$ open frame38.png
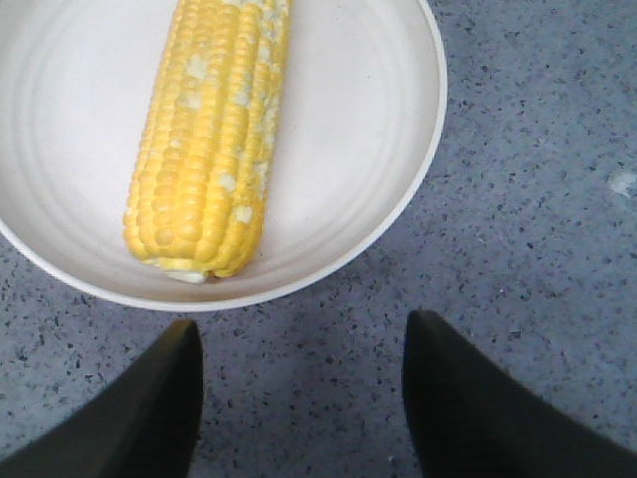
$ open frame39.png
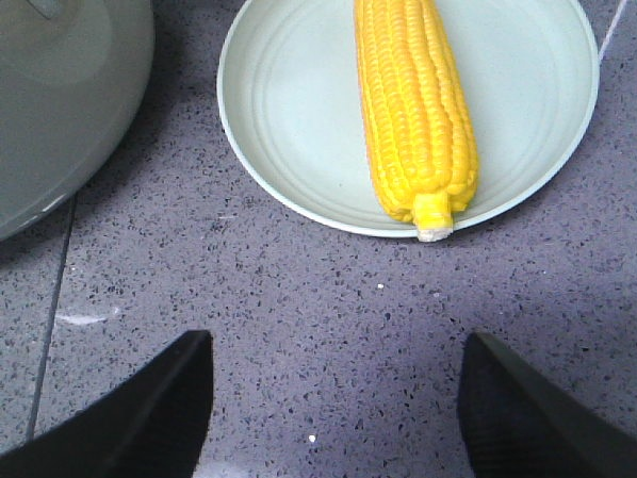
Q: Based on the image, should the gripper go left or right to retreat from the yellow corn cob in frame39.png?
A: left
